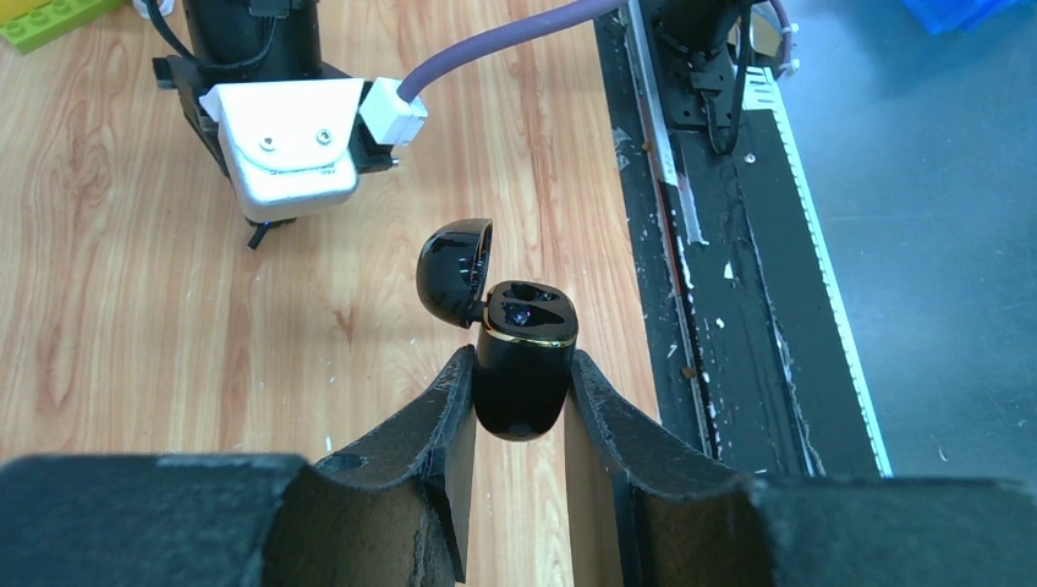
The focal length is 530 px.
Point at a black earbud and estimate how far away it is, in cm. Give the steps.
Location: (524, 317)
Opposite edges: (457, 221), (554, 422)
Span in the image = √((554 - 457)² + (422 - 221)²) = 223 px
Actual span ≈ 5.2 cm
Depth = focal length × actual span / span in the image = 530 × 5.2 / 223 = 12.4 cm
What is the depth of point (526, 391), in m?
0.115
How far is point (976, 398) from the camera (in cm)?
40.4
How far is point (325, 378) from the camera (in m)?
0.325
